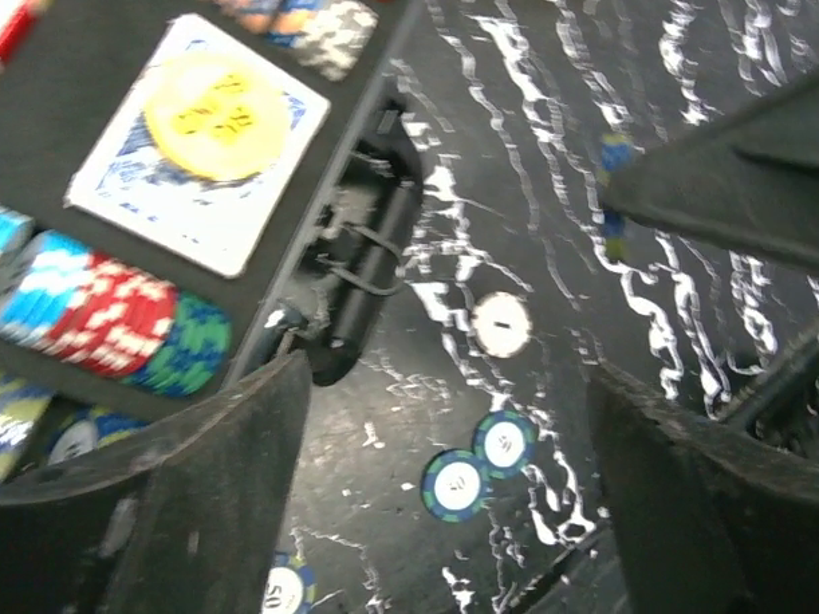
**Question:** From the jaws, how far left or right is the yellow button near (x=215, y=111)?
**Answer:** Left by 3.5 in.

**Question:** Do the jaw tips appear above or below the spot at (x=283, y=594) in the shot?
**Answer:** Above.

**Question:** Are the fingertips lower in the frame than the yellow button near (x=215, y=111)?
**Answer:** Yes.

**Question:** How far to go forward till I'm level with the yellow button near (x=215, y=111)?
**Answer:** ~4.5 in.

